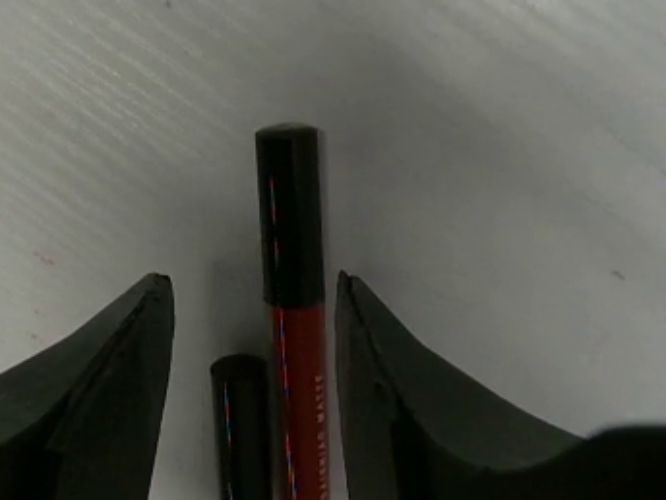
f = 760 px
The spot at pixel x=357, y=146 is at a depth of 6.4 inches.
Seen from the camera, the spot at pixel x=345, y=423 lies at a depth of 5.3 inches.
Along the camera's viewing axis, the spot at pixel x=601, y=338 is 7.0 inches out.
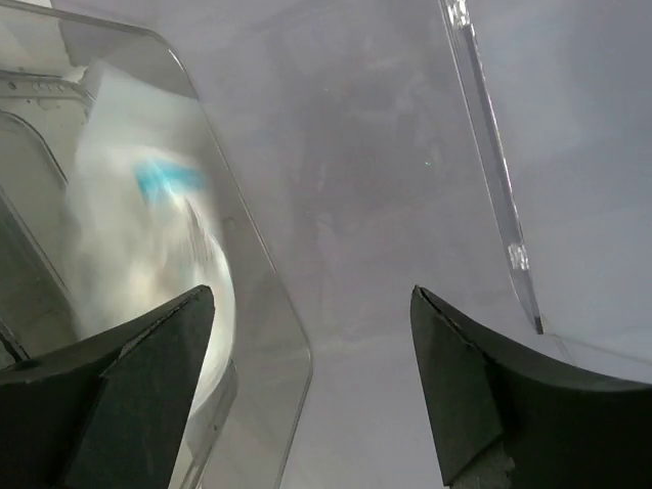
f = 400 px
The spot at pixel x=361, y=85 is at a depth of 8.7 inches.
Seen from the camera, the spot at pixel x=231, y=224 lies at a depth of 10.6 inches.
Along the camera's viewing axis, the spot at pixel x=150, y=376 is 3.9 inches out.
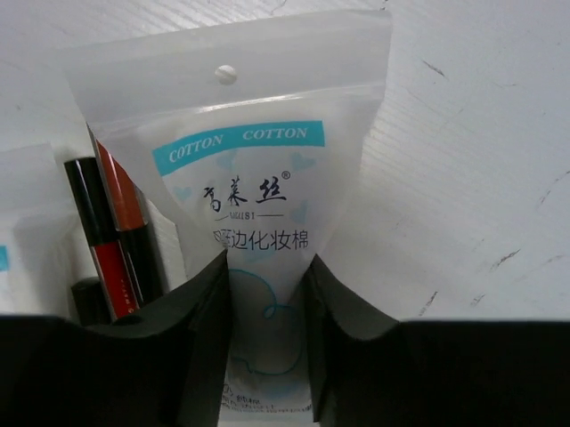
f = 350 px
The spot at pixel x=496, y=48 is at a depth of 5.9 inches.
Seen from the camera, the spot at pixel x=47, y=271 lies at a depth of 5.8 inches.
Along the camera's viewing axis, the spot at pixel x=193, y=167 is 4.8 inches out.
